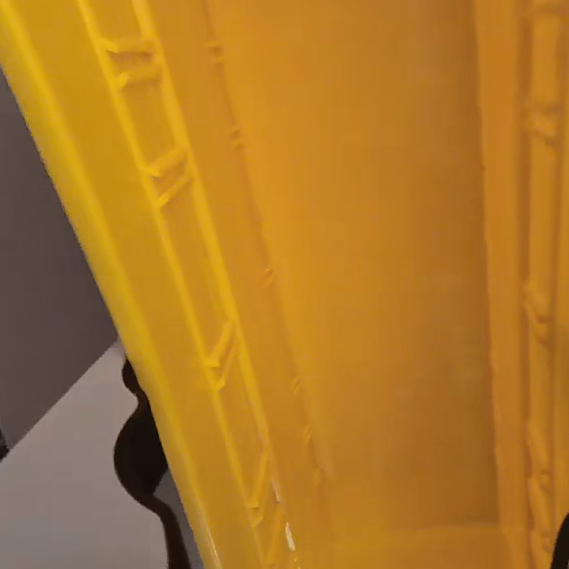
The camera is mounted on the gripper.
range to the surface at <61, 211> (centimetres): 39
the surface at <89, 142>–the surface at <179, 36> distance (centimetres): 6
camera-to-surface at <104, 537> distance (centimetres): 8
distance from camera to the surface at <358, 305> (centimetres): 22
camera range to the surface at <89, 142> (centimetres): 12
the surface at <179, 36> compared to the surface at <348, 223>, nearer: surface at <179, 36>
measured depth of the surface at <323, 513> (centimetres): 24
